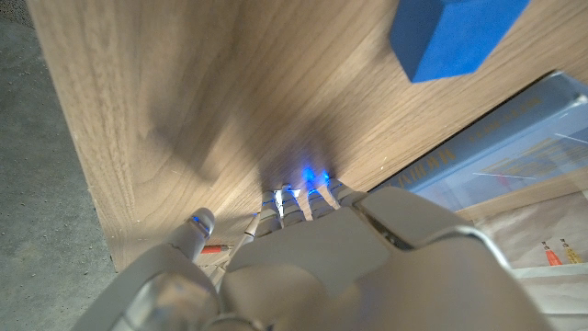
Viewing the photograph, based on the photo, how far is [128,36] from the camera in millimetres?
69

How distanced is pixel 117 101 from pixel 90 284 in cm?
86.8

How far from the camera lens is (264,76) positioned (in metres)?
0.086

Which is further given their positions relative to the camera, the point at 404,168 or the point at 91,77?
the point at 404,168

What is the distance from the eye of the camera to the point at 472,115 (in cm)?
12.4

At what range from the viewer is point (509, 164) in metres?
0.142

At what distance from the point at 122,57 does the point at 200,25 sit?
0.032m

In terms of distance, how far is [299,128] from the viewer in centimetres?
11.6

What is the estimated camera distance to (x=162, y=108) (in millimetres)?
94

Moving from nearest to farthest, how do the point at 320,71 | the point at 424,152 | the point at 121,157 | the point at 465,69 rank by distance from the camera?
the point at 465,69 → the point at 320,71 → the point at 121,157 → the point at 424,152

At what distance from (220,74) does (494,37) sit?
0.291 feet

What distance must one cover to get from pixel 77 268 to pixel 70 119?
2.794 ft

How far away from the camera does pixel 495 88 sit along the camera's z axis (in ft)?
0.351

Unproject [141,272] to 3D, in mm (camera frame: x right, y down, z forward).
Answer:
(-47, 30, 66)

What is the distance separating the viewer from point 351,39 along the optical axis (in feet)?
0.251

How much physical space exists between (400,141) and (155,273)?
0.482 ft

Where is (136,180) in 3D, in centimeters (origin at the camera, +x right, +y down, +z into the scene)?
(-10.5, 0.7, 14.1)

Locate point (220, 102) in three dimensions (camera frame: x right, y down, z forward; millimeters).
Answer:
(-32, -29, 95)

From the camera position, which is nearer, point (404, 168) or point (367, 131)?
point (367, 131)

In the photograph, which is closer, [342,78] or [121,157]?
[342,78]

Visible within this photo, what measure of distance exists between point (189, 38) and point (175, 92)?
0.082ft

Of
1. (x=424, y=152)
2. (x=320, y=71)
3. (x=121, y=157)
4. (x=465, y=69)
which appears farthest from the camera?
(x=424, y=152)

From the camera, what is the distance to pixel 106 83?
82 mm
